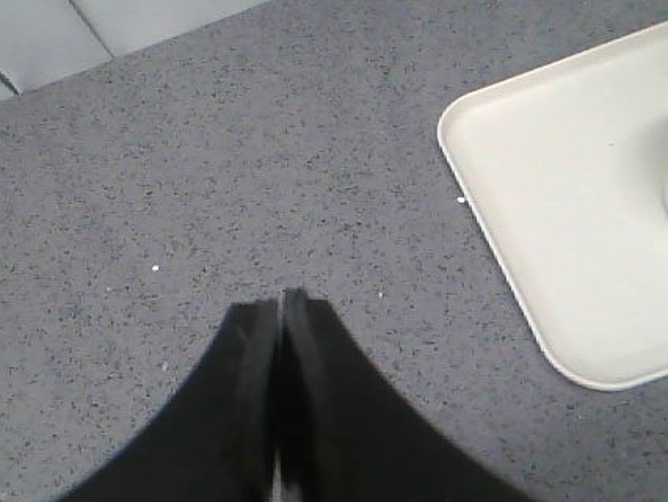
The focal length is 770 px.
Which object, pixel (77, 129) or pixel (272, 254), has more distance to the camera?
Pixel (77, 129).
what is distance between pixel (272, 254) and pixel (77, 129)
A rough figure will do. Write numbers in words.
Twenty-two centimetres.
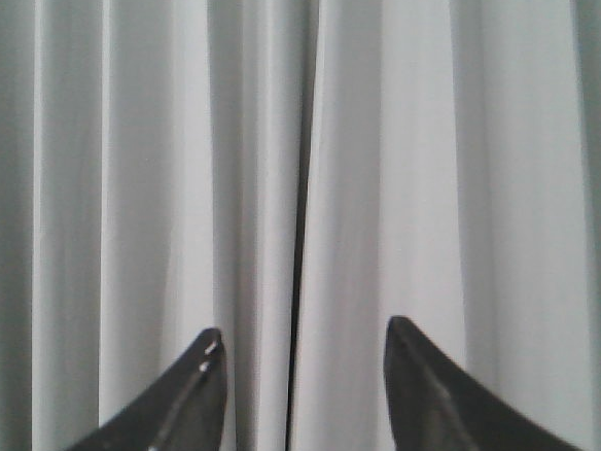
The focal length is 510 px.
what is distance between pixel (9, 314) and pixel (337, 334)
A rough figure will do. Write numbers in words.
Forty-five centimetres.
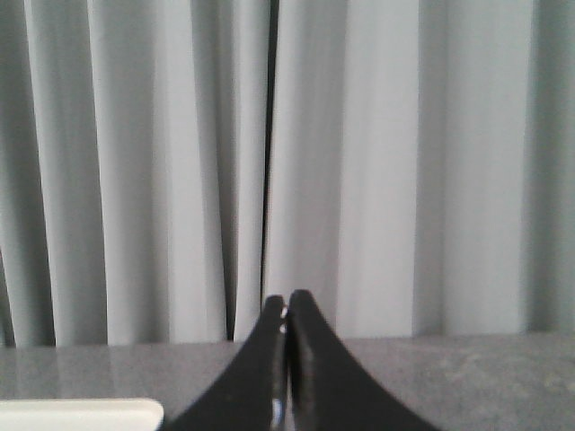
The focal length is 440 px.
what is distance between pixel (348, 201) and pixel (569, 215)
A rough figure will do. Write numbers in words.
Thirty-three centimetres.
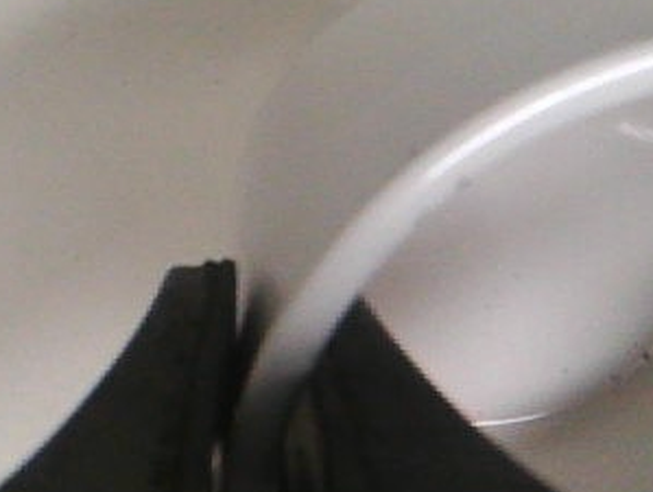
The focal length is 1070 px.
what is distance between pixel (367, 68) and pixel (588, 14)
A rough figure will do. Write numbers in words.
Four centimetres.
